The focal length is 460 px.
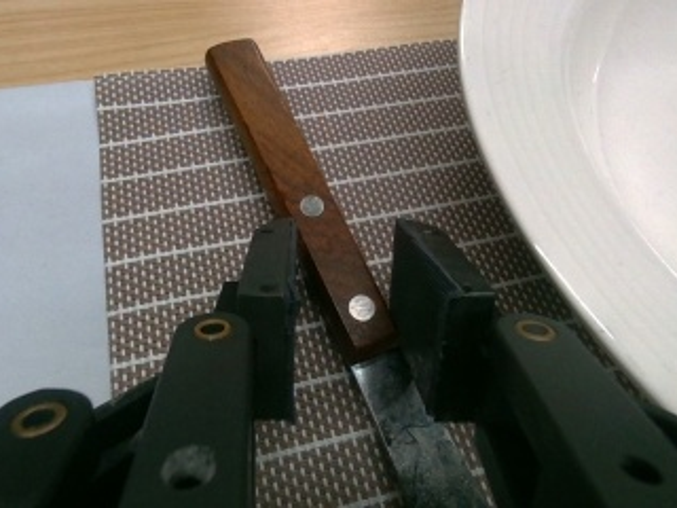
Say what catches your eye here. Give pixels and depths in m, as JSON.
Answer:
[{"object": "mat", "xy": [168, 212], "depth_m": 0.117}, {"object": "knife", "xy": [305, 200], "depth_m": 0.111}]

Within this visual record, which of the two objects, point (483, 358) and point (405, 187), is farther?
point (405, 187)

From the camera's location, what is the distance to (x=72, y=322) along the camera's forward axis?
10.1 cm

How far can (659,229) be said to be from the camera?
124 millimetres

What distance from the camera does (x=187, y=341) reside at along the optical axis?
64 mm

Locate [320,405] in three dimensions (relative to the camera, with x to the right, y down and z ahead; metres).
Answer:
(-0.004, 0.033, 0.100)

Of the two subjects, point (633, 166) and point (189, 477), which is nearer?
point (189, 477)

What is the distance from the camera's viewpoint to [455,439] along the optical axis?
0.100m

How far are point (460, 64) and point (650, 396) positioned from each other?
7.3 cm

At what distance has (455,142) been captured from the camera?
0.140 metres

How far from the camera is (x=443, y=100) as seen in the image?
0.148 metres

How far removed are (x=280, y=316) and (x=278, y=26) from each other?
157mm

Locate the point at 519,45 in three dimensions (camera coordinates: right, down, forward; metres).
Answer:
(0.043, -0.050, 0.114)

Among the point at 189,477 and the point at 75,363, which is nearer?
the point at 189,477

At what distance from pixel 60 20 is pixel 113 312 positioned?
14.2 cm

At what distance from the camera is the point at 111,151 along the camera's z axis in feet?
0.407

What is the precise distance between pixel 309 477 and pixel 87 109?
4.64 inches

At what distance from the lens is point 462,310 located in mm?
72
